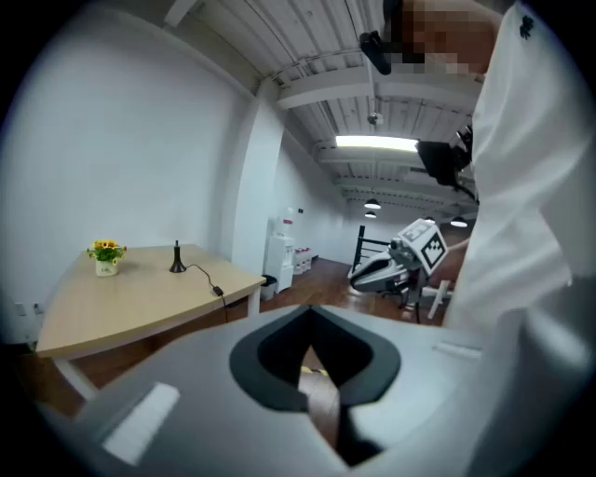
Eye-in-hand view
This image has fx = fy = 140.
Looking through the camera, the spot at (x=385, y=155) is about 2.52 m away.
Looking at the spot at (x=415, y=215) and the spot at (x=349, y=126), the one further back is the spot at (x=415, y=215).
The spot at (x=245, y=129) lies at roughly 1.31 m from the camera.
